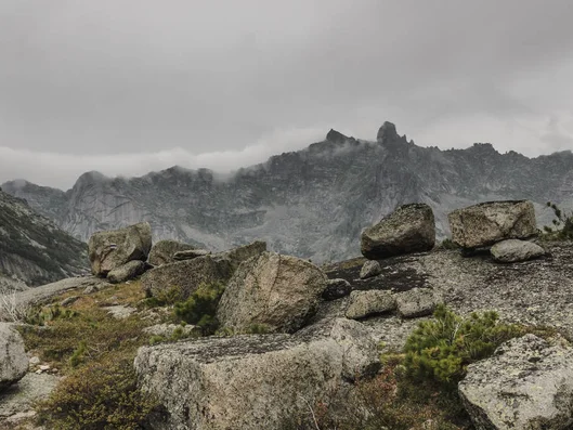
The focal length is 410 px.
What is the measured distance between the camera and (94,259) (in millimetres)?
48770

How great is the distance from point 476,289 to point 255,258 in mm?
10883

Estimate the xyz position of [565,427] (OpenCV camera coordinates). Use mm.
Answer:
(5570, 4237, 8219)

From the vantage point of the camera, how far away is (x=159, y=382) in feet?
32.0

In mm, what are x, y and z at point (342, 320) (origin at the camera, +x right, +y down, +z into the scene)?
(1734, 3245, 12734)

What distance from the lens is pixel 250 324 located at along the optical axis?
1760cm

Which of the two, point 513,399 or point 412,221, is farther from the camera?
point 412,221

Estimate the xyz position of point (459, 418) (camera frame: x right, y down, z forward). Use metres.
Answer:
(3.96, 4.66, 9.43)

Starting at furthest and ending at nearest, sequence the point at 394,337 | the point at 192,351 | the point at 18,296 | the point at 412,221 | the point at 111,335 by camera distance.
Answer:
the point at 18,296 > the point at 412,221 > the point at 111,335 > the point at 394,337 > the point at 192,351

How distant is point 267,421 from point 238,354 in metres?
1.50

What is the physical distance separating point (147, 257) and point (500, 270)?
39.5m

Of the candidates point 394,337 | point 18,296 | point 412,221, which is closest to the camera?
point 394,337

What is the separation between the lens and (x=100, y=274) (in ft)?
159

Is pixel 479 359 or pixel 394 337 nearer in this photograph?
pixel 479 359

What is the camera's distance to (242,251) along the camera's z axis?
3239 cm

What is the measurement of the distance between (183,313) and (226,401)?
13.5 m

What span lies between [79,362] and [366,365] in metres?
11.6

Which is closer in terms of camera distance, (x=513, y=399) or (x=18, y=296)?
(x=513, y=399)

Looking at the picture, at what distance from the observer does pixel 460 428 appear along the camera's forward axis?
29.1 ft

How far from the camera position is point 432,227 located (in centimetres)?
2941

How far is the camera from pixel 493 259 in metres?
23.1

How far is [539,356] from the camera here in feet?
31.3

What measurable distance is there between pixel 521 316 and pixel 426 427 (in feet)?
31.2
